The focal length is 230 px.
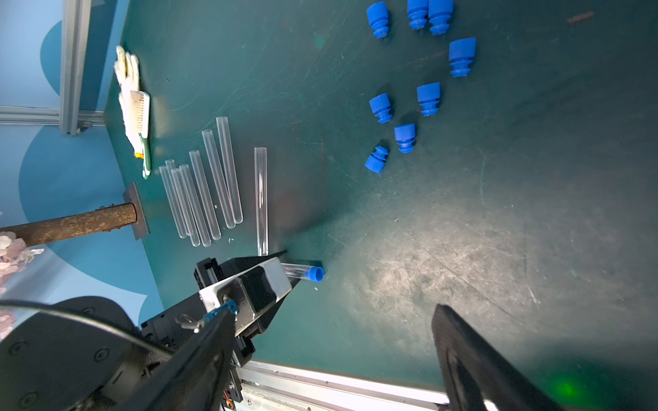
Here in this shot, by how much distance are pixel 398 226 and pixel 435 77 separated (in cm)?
11.7

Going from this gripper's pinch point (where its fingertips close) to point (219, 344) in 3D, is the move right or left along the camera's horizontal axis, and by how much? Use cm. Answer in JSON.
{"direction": "left", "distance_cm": 4.2}

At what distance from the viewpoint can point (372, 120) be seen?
210 mm

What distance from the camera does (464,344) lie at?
0.079 m

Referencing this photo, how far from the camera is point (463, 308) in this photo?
0.623ft

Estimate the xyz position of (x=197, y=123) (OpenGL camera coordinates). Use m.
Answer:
(-0.222, 0.108, -0.389)

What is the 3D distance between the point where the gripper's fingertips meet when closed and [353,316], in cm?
18.6

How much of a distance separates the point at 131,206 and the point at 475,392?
2.810 ft

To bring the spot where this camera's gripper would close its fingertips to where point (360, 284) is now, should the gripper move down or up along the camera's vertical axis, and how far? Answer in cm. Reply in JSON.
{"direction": "down", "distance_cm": 4.1}

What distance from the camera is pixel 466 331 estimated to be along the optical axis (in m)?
0.079

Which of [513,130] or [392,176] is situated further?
[392,176]

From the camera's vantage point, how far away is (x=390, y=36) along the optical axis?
0.189 metres

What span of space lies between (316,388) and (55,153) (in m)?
0.904

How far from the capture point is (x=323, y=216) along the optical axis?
0.262 metres

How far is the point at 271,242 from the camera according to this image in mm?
326

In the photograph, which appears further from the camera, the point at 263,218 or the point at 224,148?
the point at 224,148

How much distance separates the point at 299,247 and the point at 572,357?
0.247m

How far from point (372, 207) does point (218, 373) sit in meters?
0.168

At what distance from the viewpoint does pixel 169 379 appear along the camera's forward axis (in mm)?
65

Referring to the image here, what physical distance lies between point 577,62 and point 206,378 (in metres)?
0.232

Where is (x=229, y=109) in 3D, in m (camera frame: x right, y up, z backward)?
(-0.144, 0.110, -0.332)

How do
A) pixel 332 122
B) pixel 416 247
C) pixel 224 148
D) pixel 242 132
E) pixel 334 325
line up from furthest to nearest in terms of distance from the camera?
pixel 224 148 > pixel 242 132 > pixel 334 325 > pixel 332 122 > pixel 416 247

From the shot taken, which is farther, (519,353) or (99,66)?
(99,66)

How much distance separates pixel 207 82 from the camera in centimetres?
35.3

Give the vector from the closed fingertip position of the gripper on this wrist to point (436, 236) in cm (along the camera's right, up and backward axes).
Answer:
(8.9, 1.6, -9.9)

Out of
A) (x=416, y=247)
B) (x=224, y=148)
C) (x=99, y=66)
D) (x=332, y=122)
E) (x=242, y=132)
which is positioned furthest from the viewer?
(x=99, y=66)

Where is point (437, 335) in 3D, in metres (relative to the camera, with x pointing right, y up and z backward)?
(0.043, -0.053, -0.092)
